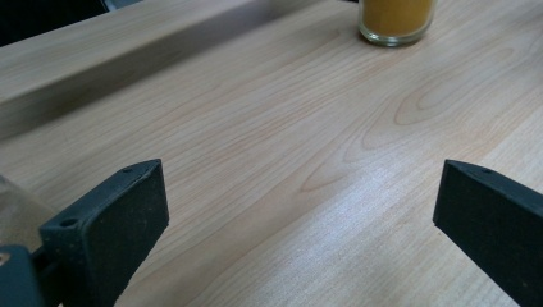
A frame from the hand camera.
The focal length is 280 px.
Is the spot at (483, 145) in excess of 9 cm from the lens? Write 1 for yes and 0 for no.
1
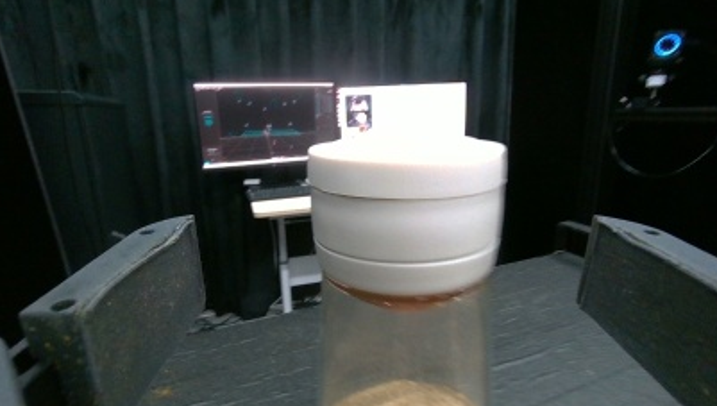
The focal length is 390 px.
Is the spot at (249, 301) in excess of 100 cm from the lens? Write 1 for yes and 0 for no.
1
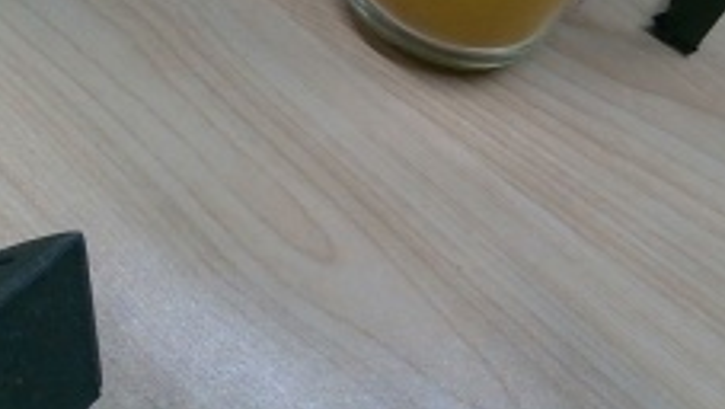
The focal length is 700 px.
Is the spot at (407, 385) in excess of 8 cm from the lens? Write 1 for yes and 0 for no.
1
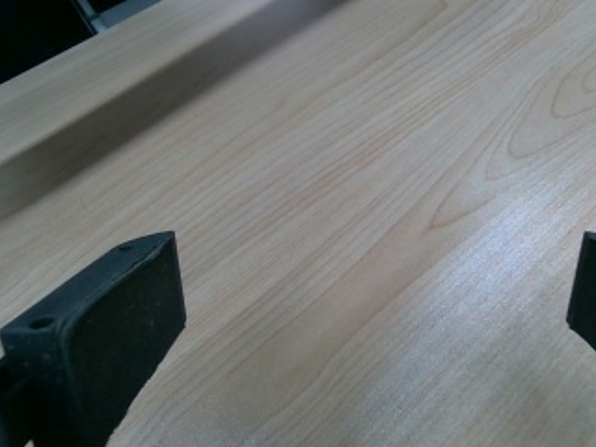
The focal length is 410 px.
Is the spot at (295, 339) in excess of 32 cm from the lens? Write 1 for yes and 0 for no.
0
